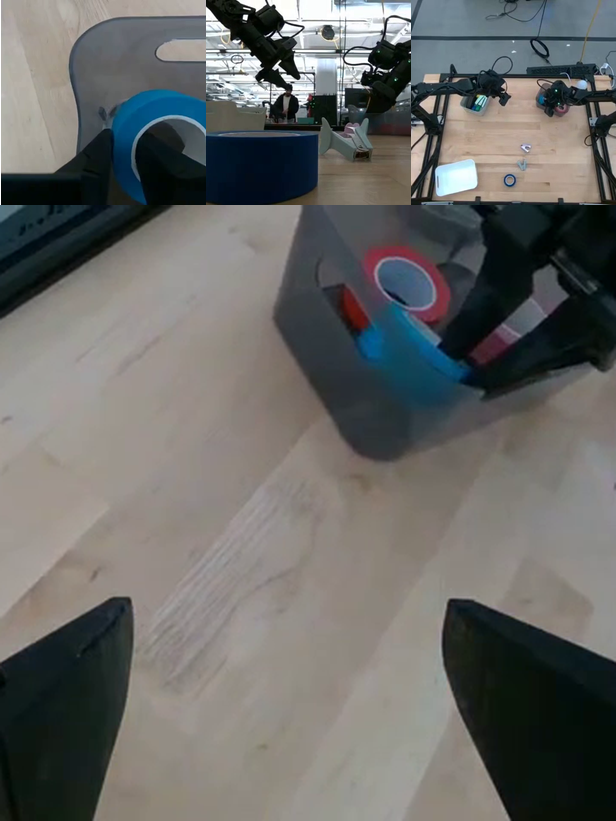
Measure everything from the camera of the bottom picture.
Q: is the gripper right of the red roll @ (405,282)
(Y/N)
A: N
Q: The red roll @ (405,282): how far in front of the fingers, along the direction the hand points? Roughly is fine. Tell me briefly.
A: Still 27 centimetres.
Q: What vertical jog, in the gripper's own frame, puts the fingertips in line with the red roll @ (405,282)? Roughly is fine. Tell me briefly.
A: Just 8 centimetres up.
